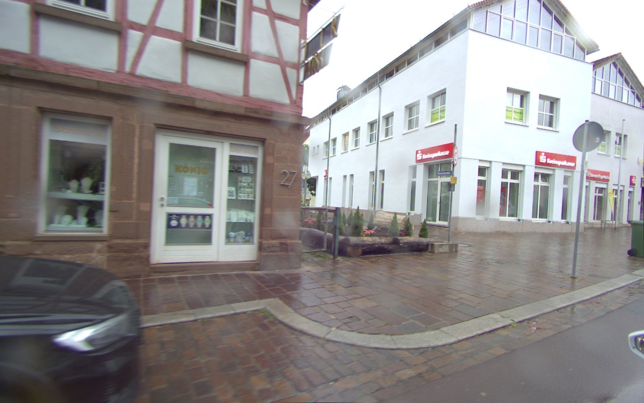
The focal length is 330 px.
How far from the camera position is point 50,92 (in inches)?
187

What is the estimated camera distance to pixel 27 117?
4.58 m

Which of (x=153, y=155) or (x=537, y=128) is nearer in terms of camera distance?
(x=153, y=155)

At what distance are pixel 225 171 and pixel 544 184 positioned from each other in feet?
57.8

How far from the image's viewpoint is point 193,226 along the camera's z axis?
5.79m

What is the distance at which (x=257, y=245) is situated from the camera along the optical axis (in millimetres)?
6214

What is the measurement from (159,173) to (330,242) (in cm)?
390

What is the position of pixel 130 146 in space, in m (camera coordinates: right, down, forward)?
(-3.02, -0.85, 5.15)

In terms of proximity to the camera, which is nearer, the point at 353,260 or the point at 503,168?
the point at 353,260

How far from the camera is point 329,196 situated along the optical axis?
3039cm

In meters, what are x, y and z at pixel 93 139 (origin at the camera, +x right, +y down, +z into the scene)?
(-3.57, -0.95, 5.10)

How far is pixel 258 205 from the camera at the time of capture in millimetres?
6154

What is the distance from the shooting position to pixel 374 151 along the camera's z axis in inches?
890

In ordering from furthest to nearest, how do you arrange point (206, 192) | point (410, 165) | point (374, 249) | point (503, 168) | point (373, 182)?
point (373, 182), point (410, 165), point (503, 168), point (374, 249), point (206, 192)

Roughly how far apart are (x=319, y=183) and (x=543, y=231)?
20240 mm

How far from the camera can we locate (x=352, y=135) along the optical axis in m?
26.7

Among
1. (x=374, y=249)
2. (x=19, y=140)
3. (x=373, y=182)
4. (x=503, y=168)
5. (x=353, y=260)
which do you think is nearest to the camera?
(x=19, y=140)

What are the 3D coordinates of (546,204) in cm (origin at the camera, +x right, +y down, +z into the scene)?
(1165, 4, 1731)

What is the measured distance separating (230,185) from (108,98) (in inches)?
90.7

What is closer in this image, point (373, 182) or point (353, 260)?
point (353, 260)

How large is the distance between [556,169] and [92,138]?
65.2 feet

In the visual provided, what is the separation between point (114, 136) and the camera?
5.11m

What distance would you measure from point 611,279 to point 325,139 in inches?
1084
